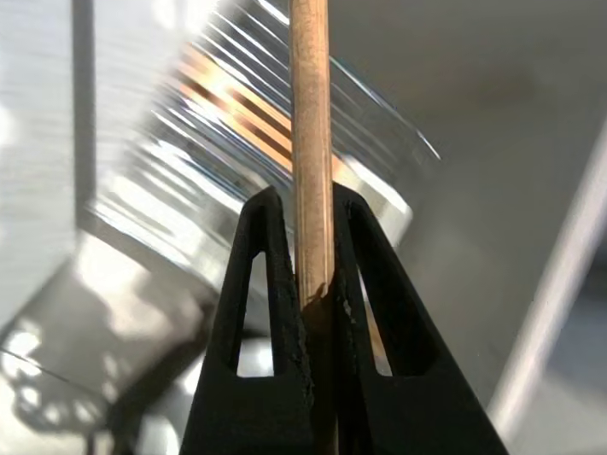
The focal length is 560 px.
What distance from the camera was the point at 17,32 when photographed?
0.22 meters

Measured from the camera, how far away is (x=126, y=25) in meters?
0.24

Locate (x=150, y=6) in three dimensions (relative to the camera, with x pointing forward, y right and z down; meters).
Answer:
(0.241, -0.068, -0.097)

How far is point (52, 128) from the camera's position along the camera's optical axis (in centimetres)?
22.0

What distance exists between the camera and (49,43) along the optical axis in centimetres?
22.2

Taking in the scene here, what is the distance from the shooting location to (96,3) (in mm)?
231

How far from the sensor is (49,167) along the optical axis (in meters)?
0.22

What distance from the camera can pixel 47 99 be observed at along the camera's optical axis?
220 millimetres

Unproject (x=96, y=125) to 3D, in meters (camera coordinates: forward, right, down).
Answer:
(0.228, -0.087, -0.043)

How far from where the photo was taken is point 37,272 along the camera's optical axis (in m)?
0.21

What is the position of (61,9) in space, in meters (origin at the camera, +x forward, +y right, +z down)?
(0.224, -0.101, -0.091)

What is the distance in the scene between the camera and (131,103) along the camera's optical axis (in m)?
0.23
